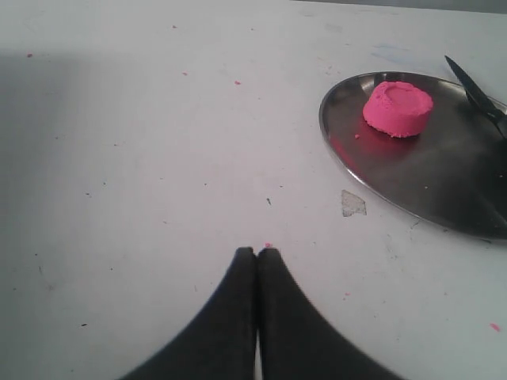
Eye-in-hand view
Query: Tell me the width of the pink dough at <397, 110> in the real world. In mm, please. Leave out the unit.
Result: 62
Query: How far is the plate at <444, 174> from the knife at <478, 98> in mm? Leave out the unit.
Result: 162
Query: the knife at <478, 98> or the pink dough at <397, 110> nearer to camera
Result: pink dough
